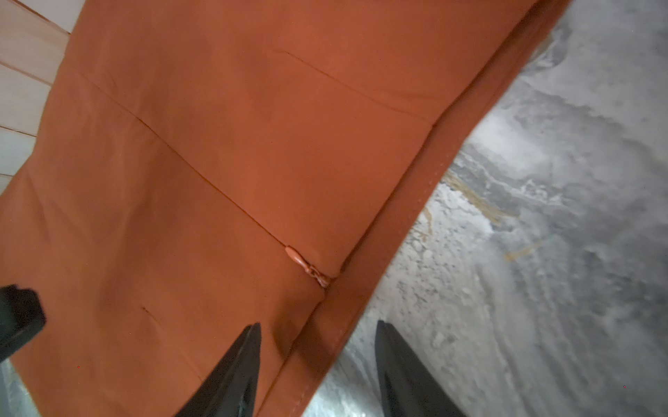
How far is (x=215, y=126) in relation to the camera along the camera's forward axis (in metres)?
0.14

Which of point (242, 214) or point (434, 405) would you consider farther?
point (242, 214)

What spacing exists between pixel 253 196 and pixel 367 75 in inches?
3.08

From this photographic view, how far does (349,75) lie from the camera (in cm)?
11.0

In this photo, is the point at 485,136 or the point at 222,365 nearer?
the point at 222,365

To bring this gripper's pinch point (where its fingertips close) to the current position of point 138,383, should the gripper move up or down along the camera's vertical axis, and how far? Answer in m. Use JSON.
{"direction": "down", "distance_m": 0.044}

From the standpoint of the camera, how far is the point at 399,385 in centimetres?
7.7

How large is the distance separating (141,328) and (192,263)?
5.2 cm

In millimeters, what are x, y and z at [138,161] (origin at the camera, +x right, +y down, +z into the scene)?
(-133, -30, 168)

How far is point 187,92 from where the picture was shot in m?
0.16

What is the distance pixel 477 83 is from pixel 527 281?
0.238 ft

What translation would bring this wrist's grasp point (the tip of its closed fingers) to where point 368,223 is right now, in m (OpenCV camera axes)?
(0.019, -0.044, 0.006)

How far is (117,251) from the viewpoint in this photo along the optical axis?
16.2 cm

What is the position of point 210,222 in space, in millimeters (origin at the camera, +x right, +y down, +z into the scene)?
(-64, 8, 132)

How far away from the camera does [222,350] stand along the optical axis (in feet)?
0.39

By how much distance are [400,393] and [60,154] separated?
1.071 feet

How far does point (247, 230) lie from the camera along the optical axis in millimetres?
122

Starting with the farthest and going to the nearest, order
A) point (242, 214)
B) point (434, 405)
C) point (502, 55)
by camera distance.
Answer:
point (242, 214) > point (502, 55) > point (434, 405)

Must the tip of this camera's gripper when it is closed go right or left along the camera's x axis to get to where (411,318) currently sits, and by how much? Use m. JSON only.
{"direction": "right", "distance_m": 0.035}

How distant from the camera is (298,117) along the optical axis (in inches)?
4.68

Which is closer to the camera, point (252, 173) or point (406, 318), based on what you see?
point (406, 318)

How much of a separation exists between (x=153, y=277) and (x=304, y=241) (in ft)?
0.33

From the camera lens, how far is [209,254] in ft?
0.42

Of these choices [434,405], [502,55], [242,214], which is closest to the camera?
[434,405]

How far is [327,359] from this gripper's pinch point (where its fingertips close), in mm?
13

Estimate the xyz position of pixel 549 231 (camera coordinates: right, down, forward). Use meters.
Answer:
(0.079, 0.008, 0.082)

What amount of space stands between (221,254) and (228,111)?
7.8cm
